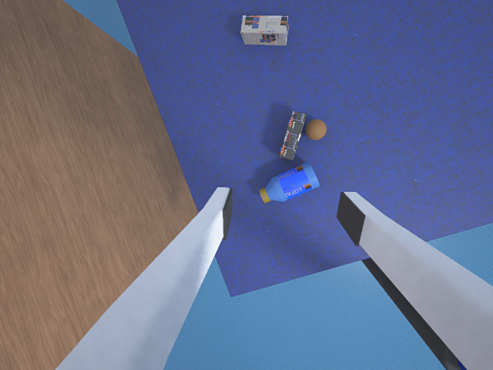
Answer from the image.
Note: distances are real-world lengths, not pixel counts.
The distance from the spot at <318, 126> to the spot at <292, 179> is 11.1 cm.
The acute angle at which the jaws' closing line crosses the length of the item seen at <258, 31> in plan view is 7 degrees.
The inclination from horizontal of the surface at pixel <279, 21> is 0 degrees.
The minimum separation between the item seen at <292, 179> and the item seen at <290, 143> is 1.4 cm.
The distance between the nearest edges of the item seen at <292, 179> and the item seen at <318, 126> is 4.4 cm.
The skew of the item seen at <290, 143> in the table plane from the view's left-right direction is 74 degrees.
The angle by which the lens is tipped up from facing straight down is 12 degrees.
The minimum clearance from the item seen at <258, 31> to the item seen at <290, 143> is 14.6 cm.
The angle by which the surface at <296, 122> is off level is 0 degrees.
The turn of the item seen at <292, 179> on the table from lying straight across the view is 25 degrees.
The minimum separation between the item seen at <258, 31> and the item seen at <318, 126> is 16.8 cm.
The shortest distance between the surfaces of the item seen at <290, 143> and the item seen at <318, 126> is 0.5 cm.
